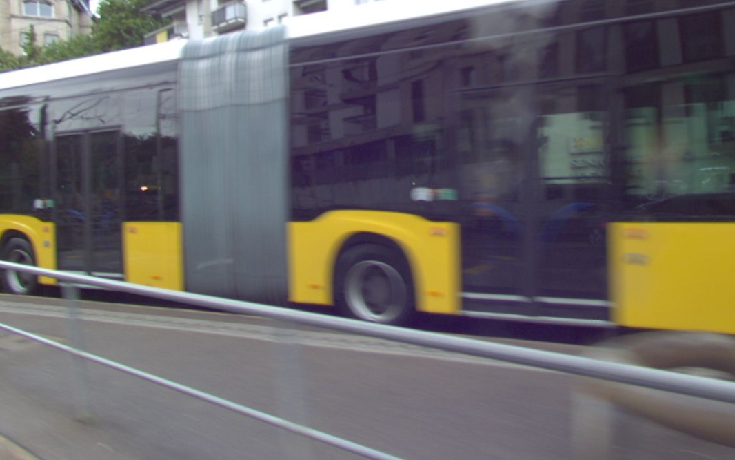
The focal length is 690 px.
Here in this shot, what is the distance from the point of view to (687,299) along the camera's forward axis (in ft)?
17.5

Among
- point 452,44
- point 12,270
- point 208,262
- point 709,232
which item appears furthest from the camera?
point 12,270

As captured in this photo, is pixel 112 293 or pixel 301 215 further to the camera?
pixel 112 293

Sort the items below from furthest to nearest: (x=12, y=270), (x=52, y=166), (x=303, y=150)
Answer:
(x=12, y=270)
(x=52, y=166)
(x=303, y=150)

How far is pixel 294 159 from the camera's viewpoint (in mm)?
7462

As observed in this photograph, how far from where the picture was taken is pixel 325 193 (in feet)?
23.1

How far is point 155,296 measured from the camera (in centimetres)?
968

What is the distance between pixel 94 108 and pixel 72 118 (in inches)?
22.8

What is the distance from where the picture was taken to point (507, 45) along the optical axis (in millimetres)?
5997

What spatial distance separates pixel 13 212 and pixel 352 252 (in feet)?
18.7

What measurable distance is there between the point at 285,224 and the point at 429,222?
170 centimetres

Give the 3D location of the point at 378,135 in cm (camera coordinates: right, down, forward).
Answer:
(16, -127, 948)

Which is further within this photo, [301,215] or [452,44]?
[301,215]

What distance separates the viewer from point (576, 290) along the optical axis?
227 inches

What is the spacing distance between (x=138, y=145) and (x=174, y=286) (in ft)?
14.5

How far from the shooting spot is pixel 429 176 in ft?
21.2

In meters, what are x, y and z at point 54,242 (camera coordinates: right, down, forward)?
(-4.26, 0.15, 9.38)

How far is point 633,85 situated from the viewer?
24.6 ft

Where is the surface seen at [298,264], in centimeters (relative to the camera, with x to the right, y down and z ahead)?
(-73, 35, 725)

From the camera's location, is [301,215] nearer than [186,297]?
Yes

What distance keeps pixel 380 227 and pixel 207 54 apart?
303 centimetres

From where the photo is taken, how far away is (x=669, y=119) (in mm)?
7638

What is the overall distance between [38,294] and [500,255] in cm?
624
